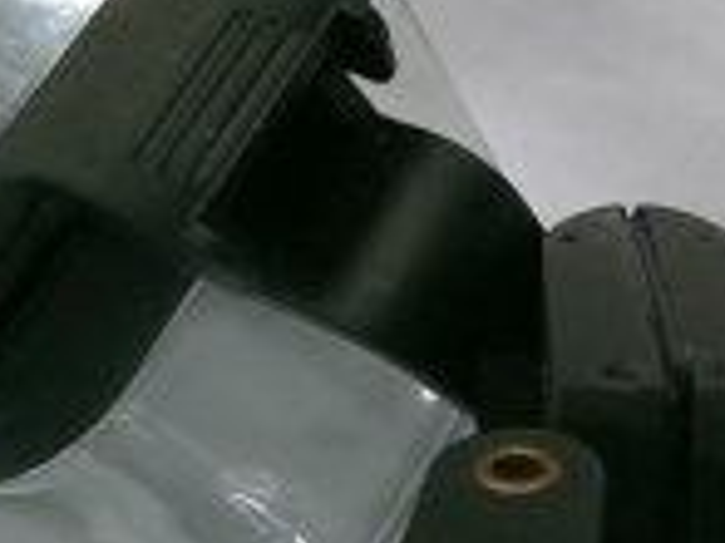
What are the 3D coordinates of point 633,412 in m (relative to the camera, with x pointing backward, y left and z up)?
(-0.075, -0.020, -0.010)

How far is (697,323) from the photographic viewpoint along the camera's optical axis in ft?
0.268

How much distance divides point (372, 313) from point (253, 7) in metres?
0.027

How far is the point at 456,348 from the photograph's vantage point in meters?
0.083

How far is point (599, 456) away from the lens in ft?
0.250

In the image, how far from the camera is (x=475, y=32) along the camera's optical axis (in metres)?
0.196

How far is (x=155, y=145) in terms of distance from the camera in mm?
87

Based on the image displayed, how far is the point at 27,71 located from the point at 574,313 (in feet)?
0.169

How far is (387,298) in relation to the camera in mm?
92

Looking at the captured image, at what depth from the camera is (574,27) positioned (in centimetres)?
18.8

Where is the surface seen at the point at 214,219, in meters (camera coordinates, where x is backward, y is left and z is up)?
(-0.084, 0.011, 0.004)

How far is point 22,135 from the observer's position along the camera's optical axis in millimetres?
91

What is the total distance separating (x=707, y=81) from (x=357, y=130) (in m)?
0.100

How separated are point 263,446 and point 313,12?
0.096m

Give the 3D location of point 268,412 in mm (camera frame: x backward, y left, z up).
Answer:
(-171, 14, -22)

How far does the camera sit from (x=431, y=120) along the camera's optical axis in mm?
191

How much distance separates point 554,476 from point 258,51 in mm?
42
